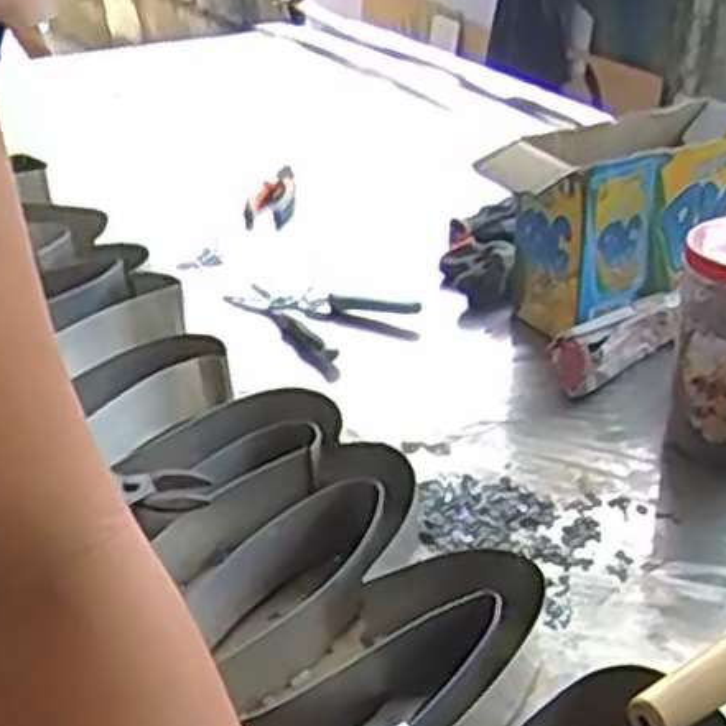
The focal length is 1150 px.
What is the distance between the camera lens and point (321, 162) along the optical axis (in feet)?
7.352

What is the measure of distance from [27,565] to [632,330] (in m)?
0.839

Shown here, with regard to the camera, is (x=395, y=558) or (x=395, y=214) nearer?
(x=395, y=558)

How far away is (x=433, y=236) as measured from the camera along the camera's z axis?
2.035 m

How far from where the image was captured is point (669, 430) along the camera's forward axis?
0.902m

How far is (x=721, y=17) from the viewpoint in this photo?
2.249 metres

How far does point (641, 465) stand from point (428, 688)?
11.85 inches

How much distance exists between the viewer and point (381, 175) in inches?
84.15

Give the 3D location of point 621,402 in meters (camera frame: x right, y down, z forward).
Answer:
(0.222, 0.034, 0.975)

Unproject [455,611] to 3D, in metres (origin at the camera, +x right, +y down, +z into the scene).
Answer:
(0.056, 0.151, 0.684)

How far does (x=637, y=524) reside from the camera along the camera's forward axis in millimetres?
825

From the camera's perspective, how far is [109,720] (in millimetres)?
273

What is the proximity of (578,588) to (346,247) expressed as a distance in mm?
1512

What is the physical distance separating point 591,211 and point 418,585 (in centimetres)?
42.5

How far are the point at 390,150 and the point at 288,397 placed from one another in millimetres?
1284

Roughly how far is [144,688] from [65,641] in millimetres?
22

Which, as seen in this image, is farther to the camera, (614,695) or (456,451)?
(456,451)

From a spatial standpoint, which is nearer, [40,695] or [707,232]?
[40,695]

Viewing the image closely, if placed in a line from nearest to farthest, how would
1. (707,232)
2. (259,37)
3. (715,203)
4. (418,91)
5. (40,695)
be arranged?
(40,695), (707,232), (715,203), (418,91), (259,37)

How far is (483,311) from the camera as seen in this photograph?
1126mm

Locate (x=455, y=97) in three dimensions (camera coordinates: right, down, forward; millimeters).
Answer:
(157, -434, 1969)

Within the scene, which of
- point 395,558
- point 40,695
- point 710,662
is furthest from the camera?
point 395,558

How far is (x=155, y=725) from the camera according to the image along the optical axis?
10.92 inches
